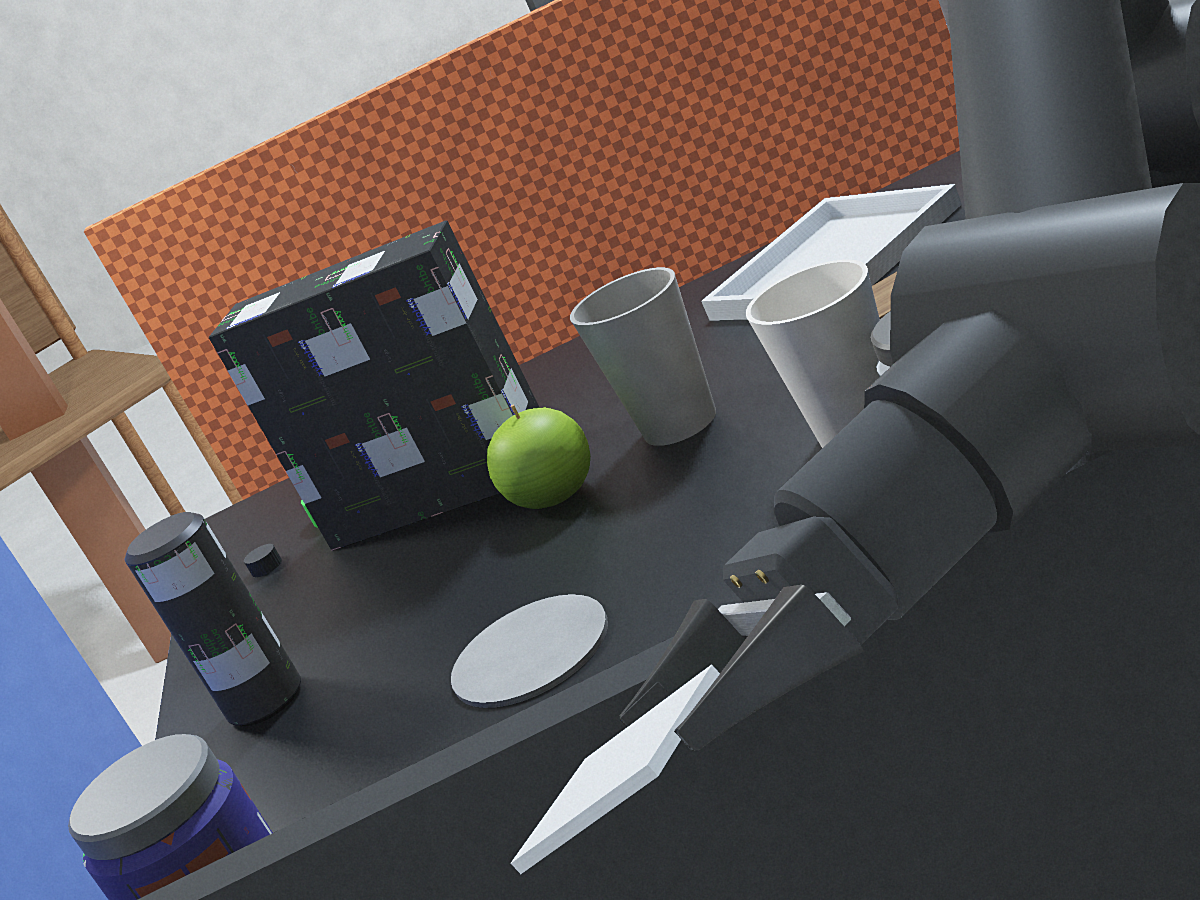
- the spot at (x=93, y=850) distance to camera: 70.3 centimetres
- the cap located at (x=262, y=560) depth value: 119.5 centimetres
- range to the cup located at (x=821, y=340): 93.2 centimetres
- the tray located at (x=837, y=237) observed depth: 130.6 centimetres
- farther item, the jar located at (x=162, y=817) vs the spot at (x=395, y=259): the spot at (x=395, y=259)
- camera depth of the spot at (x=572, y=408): 123.2 centimetres
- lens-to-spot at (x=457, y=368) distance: 110.3 centimetres
